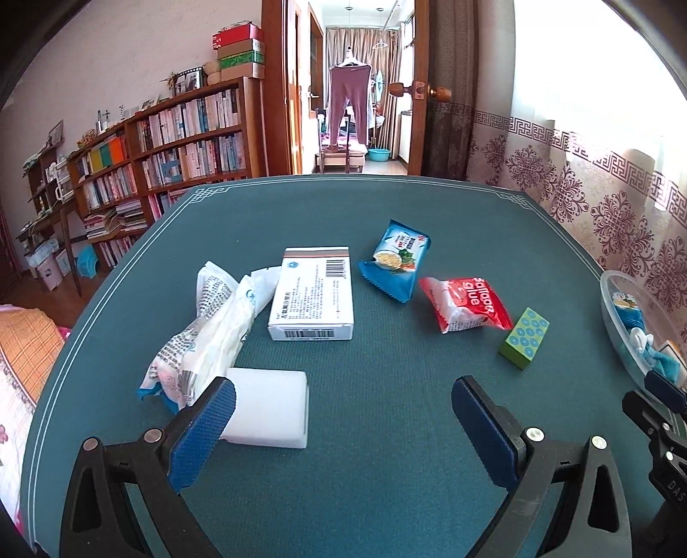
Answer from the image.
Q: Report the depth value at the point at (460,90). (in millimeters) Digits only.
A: 677
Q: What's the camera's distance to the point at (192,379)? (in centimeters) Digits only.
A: 12.9
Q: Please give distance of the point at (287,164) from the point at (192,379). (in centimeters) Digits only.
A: 149.2
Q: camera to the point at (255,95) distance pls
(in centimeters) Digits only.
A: 99.3
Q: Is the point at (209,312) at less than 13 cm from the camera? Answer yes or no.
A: no
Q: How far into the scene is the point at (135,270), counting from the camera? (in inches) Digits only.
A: 10.8
